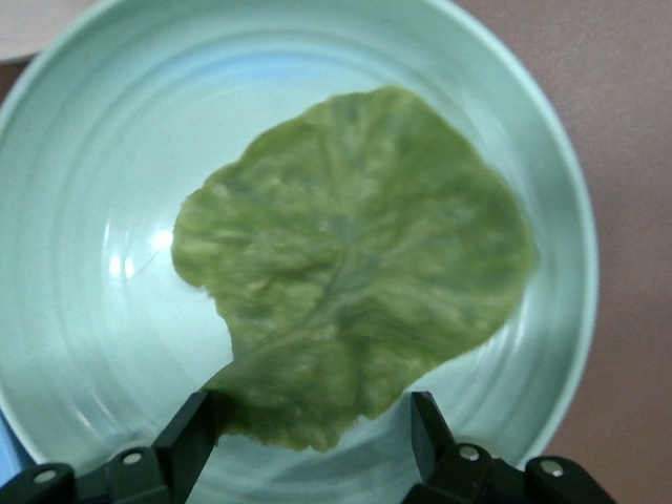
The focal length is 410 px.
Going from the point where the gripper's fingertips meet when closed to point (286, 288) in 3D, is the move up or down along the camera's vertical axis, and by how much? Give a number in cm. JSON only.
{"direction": "up", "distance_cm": 4.7}

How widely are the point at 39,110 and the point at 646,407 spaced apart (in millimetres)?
243

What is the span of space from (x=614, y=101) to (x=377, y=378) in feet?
0.433

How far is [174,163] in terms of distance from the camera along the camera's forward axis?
0.506ft

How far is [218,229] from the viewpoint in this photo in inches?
5.85

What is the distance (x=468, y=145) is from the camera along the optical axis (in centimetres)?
14.5

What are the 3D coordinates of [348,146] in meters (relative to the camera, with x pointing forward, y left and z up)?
(0.144, -0.003, 0.038)

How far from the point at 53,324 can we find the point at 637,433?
22.2 cm

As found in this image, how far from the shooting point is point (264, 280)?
14.8cm

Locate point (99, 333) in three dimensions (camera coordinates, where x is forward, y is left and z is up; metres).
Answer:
(0.154, 0.091, -0.030)

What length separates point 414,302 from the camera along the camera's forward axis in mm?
144

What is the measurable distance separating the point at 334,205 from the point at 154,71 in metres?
0.080

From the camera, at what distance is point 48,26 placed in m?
0.149

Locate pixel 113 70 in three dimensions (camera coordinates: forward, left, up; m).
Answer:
(0.140, 0.078, 0.064)

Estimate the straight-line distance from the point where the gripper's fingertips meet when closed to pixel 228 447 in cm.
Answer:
3.6

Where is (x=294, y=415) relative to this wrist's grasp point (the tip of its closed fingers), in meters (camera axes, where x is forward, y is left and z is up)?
(-0.016, 0.005, 0.001)

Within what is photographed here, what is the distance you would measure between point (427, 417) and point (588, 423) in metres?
0.072

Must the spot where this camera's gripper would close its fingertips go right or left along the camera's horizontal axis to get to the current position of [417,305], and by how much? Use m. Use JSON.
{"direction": "right", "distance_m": 0.039}

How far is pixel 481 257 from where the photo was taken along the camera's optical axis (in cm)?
14.4

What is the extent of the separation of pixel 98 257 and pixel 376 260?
0.345 feet

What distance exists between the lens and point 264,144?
0.482 feet

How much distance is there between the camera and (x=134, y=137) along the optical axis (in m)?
0.150
